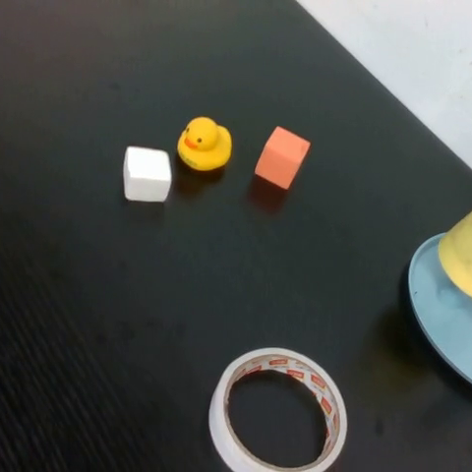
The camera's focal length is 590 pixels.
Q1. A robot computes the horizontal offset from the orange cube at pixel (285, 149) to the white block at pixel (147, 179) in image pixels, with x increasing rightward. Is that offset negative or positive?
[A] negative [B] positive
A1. [A]

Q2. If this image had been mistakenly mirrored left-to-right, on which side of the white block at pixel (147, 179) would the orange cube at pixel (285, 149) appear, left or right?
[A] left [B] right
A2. [A]

